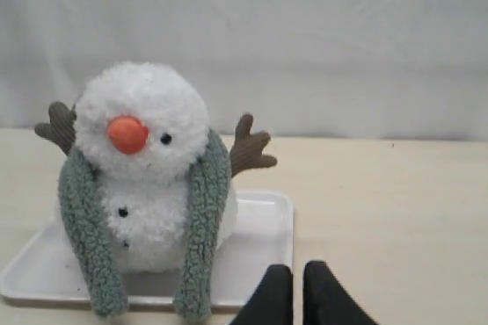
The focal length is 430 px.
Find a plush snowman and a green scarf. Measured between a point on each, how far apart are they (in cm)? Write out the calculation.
Plush snowman: pixel (150, 206), depth ≈ 35.1 cm
Green scarf: pixel (204, 220), depth ≈ 34.6 cm
Difference in the image plane ≈ 4.5 cm
Depth difference = 35.1 - 34.6 = 0.5 cm
Straight-line distance = √(difference in the image plane² + depth difference²) = √(4.5² + 0.5²) = 4.5 cm
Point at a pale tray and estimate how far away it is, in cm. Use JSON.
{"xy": [262, 230], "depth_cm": 48.0}
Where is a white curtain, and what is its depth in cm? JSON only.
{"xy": [352, 61], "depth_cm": 64.8}
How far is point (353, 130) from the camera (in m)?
0.711
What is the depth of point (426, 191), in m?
0.567
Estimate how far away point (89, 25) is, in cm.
62.8
